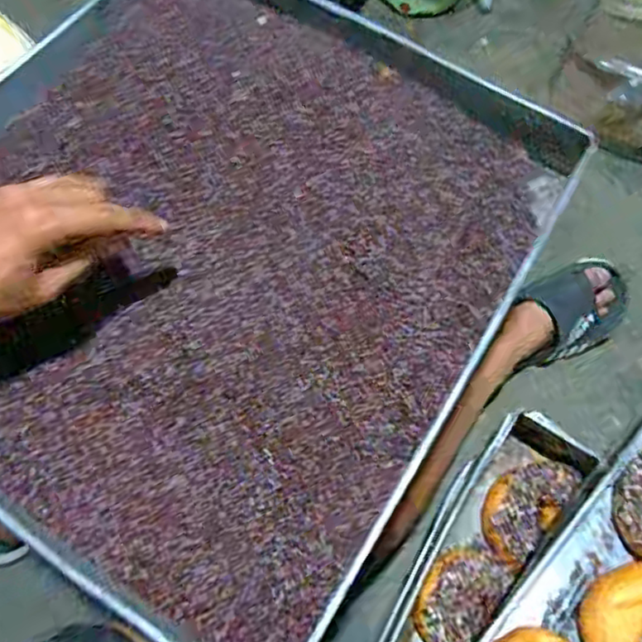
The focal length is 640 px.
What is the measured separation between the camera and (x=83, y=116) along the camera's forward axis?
53.7 cm

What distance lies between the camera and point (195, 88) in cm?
54.9

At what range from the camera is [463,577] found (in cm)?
57.9

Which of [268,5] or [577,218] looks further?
[577,218]

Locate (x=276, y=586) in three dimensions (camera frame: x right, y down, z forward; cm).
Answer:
(-2.7, 16.3, 41.7)

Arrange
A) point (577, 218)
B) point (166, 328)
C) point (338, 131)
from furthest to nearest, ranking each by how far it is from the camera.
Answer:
point (577, 218) → point (338, 131) → point (166, 328)

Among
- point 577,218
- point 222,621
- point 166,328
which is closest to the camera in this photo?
point 222,621

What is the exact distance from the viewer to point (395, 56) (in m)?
0.566

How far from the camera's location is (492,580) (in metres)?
0.576

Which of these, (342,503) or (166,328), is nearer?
(342,503)

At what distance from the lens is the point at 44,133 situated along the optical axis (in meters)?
0.530

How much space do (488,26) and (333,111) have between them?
2.589 ft

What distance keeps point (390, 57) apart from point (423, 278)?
0.735 ft

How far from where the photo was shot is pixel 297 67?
0.561 meters

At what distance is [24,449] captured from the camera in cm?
45.2

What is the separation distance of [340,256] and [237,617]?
0.256 metres

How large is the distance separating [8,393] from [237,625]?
22.5 centimetres

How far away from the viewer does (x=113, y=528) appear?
0.433 metres

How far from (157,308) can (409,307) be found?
19.2 centimetres

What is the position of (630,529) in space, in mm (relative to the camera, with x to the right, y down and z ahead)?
(250, 166, 534)

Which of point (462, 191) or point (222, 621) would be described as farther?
point (462, 191)

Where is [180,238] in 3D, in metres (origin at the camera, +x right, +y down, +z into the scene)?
(-0.112, -0.066, 0.504)

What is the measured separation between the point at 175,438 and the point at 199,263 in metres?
0.133
